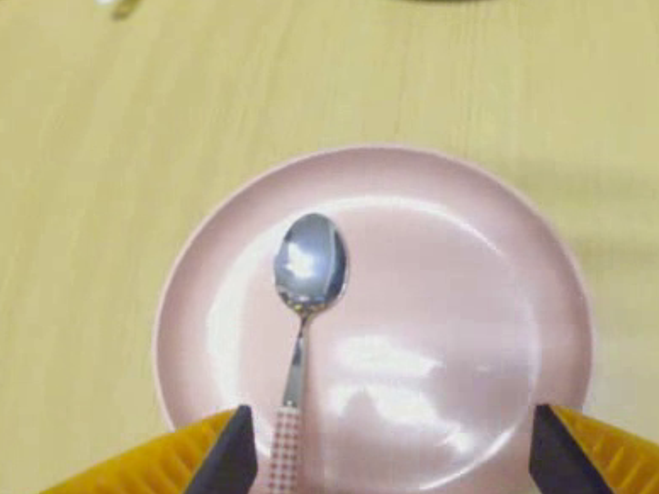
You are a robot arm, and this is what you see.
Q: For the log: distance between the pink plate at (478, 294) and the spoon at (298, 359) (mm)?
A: approximately 91mm
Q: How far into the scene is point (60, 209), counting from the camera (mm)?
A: approximately 325mm
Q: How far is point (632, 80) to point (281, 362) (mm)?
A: approximately 268mm
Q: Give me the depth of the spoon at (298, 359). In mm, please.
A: approximately 254mm
